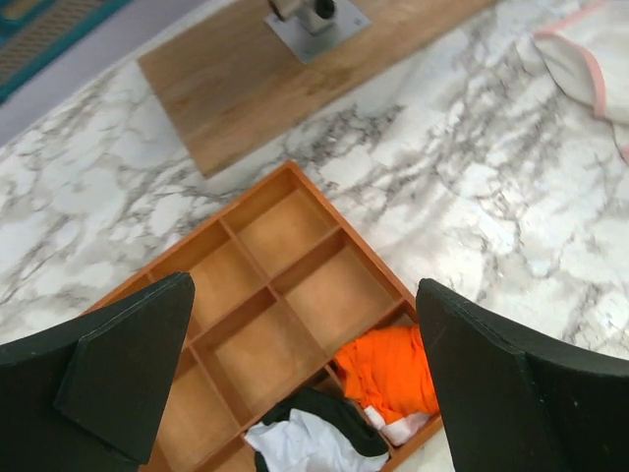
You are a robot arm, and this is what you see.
If you want to line up with the cloth at pixel (383, 366), is it a left or a right move? Answer in a sentence.
Answer: To bring the tool in line with the cloth at pixel (383, 366), nudge it right.
If the end effector travels 2 cm straight along where it's pointed, does it stop short of the cloth at pixel (383, 366)?
Answer: yes
